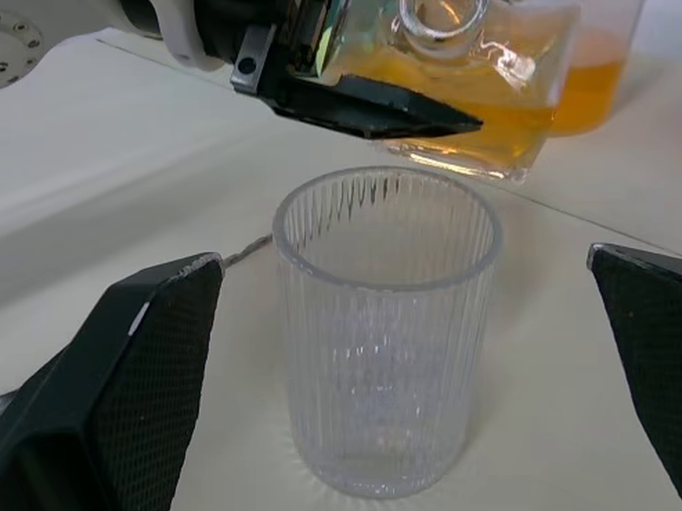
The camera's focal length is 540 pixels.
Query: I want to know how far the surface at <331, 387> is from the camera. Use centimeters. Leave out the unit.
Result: 17.0
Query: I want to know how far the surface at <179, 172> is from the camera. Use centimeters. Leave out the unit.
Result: 37.6
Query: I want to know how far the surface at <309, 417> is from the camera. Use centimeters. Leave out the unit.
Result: 18.5
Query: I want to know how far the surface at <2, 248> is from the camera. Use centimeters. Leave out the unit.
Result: 30.3
